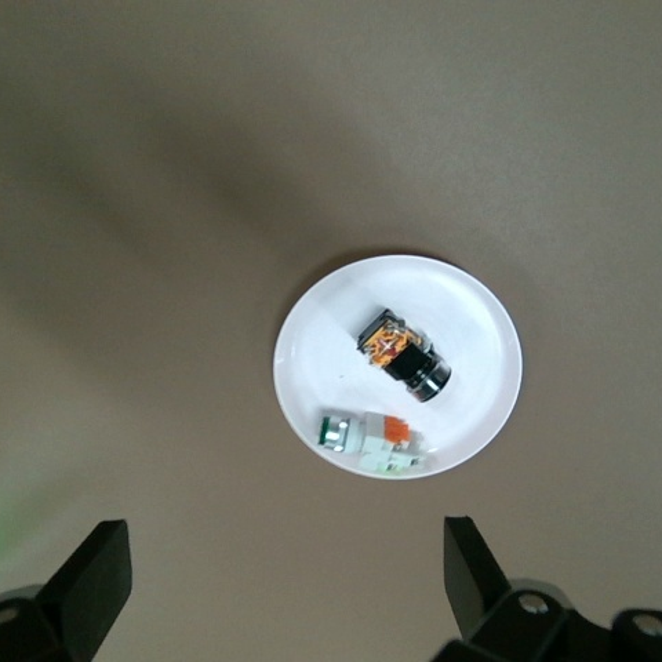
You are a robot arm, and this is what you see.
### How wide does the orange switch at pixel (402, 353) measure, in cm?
About 3.6 centimeters

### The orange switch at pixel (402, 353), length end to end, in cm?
About 7.0 centimeters

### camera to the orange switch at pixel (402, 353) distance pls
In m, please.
About 0.380 meters

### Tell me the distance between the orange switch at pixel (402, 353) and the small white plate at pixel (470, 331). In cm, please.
About 5.9 centimeters

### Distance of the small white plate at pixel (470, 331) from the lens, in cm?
About 39.7 centimeters

